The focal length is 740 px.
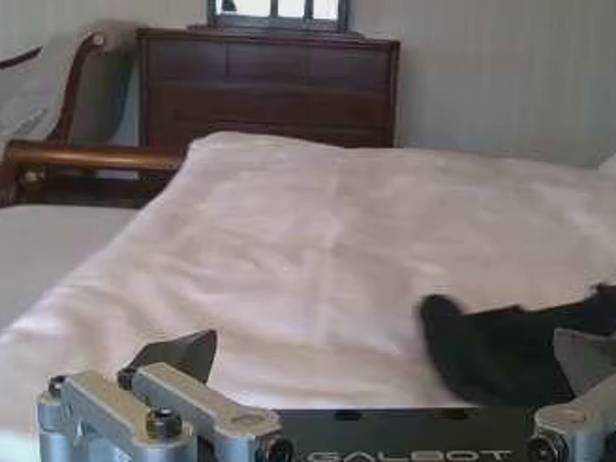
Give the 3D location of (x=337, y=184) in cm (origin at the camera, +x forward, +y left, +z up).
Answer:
(129.5, -5.2, 8.2)

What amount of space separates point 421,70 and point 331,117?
69.0cm

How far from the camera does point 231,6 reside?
363.3 cm

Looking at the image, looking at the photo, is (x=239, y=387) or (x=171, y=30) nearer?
(x=239, y=387)

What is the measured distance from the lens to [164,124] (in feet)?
11.017

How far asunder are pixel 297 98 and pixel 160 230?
7.756ft

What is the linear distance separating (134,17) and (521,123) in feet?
6.723

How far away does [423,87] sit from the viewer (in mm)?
3737

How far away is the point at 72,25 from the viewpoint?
3718 mm

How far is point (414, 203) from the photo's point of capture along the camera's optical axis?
1211mm

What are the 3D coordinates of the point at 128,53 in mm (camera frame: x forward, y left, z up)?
(3342, 810, 808)

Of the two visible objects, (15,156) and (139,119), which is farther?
(139,119)

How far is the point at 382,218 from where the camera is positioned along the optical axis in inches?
43.29

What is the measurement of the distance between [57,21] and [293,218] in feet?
10.158

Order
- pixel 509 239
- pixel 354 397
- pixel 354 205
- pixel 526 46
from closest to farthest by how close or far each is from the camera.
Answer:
pixel 354 397 → pixel 509 239 → pixel 354 205 → pixel 526 46

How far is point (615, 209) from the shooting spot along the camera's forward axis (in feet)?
3.934

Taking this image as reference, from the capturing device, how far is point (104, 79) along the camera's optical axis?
3.252 meters

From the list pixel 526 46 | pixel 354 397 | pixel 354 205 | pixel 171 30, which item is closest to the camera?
pixel 354 397

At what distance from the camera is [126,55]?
333.3 cm

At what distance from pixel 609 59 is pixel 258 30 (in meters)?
1.802

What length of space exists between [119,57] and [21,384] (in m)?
2.921

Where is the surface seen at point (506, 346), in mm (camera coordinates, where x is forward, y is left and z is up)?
(637, -171, -99)
